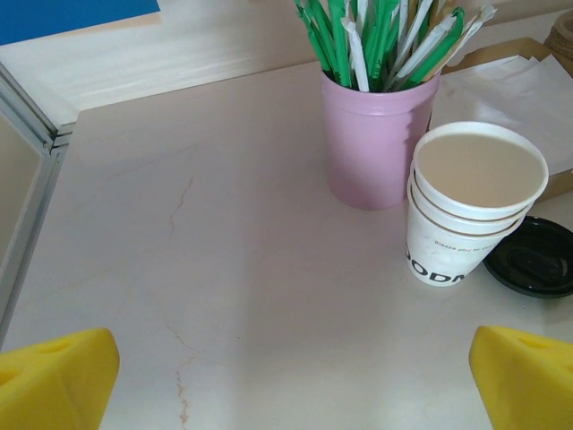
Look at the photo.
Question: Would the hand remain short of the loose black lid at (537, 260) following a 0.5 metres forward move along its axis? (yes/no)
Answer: No.

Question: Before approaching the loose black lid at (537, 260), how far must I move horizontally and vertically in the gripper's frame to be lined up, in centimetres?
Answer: Right 24.1 centimetres, down 11.5 centimetres.

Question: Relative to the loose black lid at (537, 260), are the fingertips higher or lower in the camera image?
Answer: Lower.

